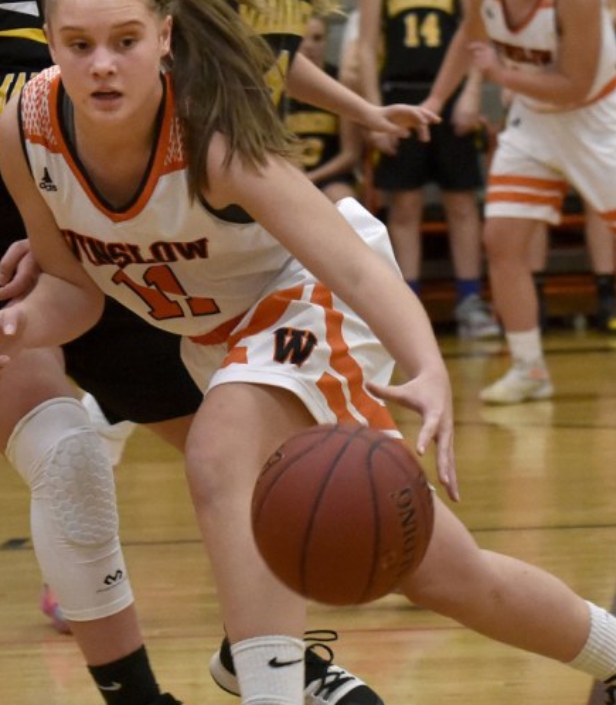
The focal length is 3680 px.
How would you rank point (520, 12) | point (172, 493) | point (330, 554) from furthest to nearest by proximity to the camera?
point (520, 12) > point (172, 493) > point (330, 554)

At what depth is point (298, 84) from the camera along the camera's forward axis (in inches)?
307

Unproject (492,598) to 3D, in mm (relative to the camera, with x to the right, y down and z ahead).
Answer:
(283, 378, 5671)

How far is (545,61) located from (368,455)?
324 inches

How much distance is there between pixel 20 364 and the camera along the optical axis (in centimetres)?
606

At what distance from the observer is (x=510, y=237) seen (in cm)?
1337

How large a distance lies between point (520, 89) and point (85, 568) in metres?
7.28

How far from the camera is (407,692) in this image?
713cm

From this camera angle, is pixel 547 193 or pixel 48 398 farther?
pixel 547 193

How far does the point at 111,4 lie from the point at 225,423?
2.21 ft

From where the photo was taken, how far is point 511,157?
13.4m

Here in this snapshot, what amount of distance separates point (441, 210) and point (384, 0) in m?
1.27

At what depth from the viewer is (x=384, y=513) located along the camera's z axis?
5042 millimetres

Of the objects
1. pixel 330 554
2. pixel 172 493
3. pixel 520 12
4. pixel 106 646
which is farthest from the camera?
pixel 520 12

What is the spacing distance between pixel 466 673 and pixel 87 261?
1.76 m

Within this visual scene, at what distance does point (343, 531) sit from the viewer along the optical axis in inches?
198

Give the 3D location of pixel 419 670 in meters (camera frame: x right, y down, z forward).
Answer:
(0.23, 0.64, 7.44)

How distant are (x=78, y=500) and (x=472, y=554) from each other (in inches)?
25.7

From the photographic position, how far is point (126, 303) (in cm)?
604

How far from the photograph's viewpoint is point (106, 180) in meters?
5.66

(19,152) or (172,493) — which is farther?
(172,493)

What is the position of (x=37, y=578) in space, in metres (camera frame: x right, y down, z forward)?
(-0.68, 0.57, 9.26)

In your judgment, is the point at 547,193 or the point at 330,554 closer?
the point at 330,554
